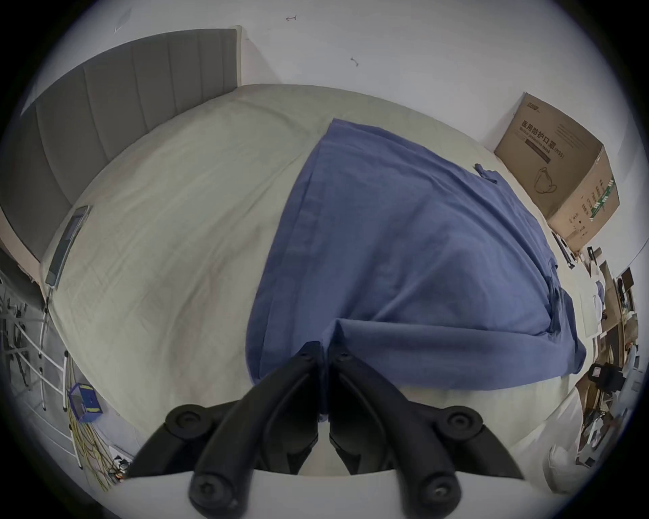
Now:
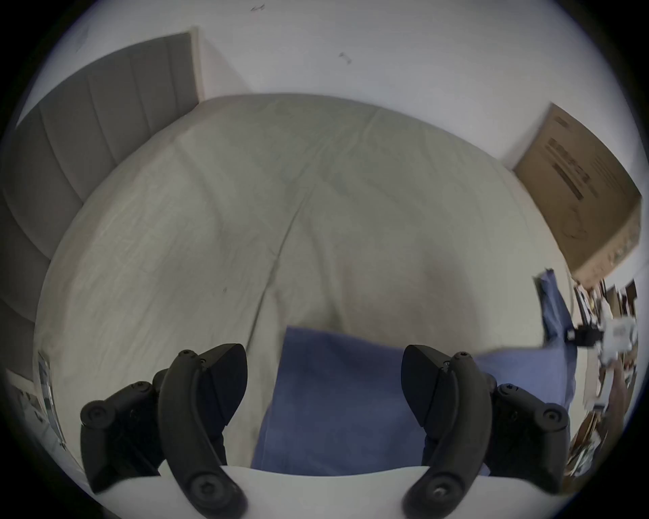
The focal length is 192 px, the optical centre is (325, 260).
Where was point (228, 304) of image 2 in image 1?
[297, 137]
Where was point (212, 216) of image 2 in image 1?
[282, 120]
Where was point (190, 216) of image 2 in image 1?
[267, 120]
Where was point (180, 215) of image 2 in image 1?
[261, 119]
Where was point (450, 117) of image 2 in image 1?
[433, 107]
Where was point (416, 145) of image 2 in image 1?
[400, 117]
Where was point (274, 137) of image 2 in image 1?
[308, 103]
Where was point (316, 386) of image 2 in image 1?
[342, 156]
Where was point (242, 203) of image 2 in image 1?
[298, 118]
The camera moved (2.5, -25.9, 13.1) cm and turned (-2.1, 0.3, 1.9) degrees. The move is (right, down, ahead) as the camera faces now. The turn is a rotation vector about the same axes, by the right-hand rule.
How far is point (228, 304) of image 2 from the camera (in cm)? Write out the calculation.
Same point in image 1: (297, 137)
Lens distortion: too large to triangulate
Estimated depth ≈ 14.7 cm
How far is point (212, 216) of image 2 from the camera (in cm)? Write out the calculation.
Same point in image 1: (282, 120)
Lens distortion: too large to triangulate
Estimated depth ≈ 19.2 cm
